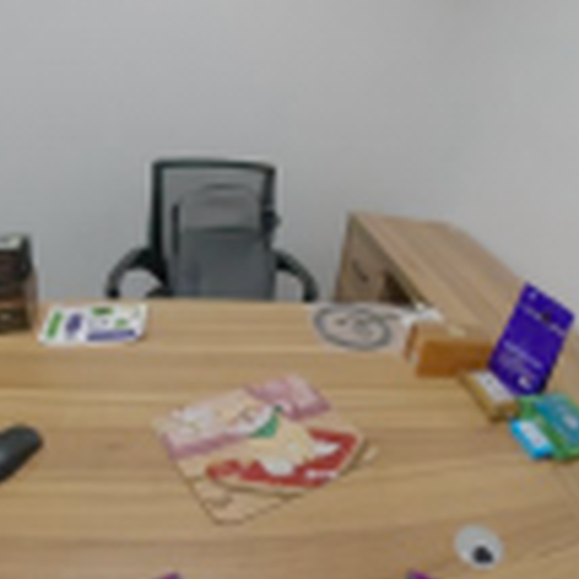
**What depth would a depth sensor at the camera report for the wooden table at (208, 560)? Answer in a sentence.**
The wooden table at (208, 560) lies at roughly 0.44m from the camera.

**How far is it from point (197, 257) over to the wooden table at (208, 560)? Answer in a sentence.**
The distance from point (197, 257) to the wooden table at (208, 560) is 1.10m.

**Find the distance between the purple box at (533, 338) and the camera. Answer in a sentence.**
The purple box at (533, 338) lies at roughly 0.80m from the camera.

**Let me know the depth of the black office chair at (213, 229). Answer in a sentence.**
The distance from the camera to the black office chair at (213, 229) is 1.49m.

**nearer the camera? point (186, 267) or the small dark mouse at (8, 451)
Answer in a sentence.**
Weighing point (186, 267) against the small dark mouse at (8, 451) for camera distance, the nearer is the small dark mouse at (8, 451).

**What's the length of the vector from the black office chair at (213, 229) to the purple box at (533, 338)? Answer in a sentence.**
The 3D distance between the black office chair at (213, 229) and the purple box at (533, 338) comes to 1.01m.

